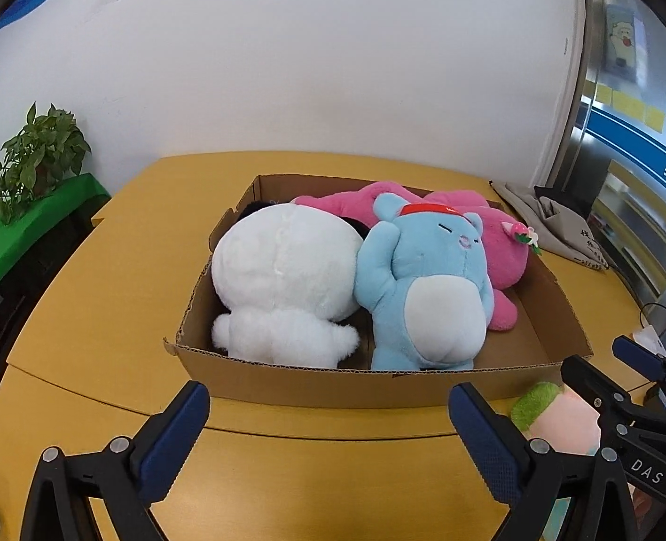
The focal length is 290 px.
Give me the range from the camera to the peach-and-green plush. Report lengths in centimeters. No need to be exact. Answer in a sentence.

The depth of the peach-and-green plush is 19 cm.

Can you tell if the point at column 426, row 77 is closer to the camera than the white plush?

no

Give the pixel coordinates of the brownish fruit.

This photo doesn't show any brownish fruit.

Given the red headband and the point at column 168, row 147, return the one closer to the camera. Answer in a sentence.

Looking at the red headband and the point at column 168, row 147, what sits nearer the lens is the red headband.

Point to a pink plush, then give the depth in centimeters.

column 503, row 247, 33 cm

